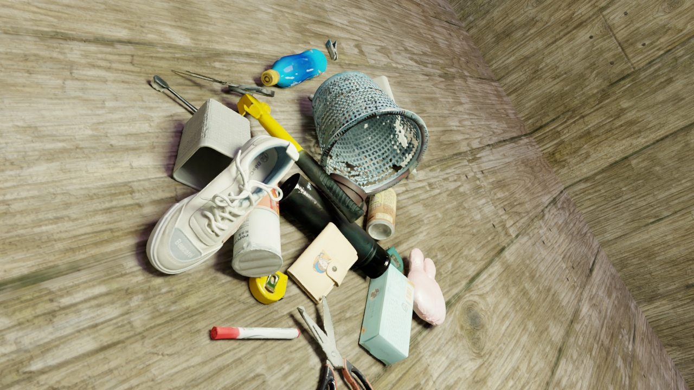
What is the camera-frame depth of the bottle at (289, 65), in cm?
106.7
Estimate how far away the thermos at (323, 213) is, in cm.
90.8
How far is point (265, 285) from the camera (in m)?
0.729
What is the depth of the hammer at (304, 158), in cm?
86.4
